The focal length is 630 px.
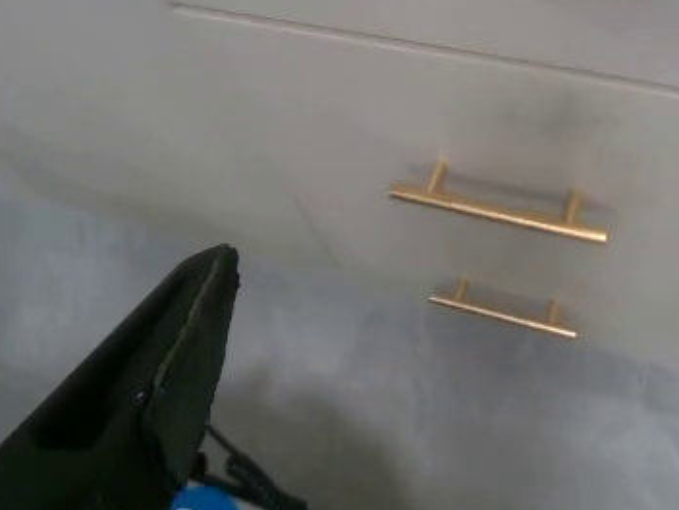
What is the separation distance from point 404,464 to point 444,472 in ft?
0.163

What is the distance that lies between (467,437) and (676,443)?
23.9cm

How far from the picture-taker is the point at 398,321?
813 millimetres

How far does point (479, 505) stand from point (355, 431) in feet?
0.566

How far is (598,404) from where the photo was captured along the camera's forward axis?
2.310 ft

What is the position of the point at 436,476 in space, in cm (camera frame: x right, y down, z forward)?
(11.5, 26.0, 72.7)

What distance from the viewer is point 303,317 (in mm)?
852

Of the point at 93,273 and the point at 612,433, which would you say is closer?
the point at 612,433

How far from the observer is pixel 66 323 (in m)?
0.954

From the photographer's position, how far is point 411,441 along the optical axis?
752 millimetres

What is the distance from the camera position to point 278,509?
2.498 ft

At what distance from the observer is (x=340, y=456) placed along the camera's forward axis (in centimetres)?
77.4

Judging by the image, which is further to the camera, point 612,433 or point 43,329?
point 43,329

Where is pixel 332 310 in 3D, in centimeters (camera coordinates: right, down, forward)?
(-0.7, 7.4, 85.2)

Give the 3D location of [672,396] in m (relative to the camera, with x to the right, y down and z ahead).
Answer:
(0.389, 0.166, 0.688)

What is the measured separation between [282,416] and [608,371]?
1.336 ft

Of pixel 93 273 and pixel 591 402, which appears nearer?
pixel 591 402

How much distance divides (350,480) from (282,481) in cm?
8.6

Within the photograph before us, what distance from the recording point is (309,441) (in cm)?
79.1

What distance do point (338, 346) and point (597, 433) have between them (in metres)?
0.336

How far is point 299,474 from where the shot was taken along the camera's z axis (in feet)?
2.560
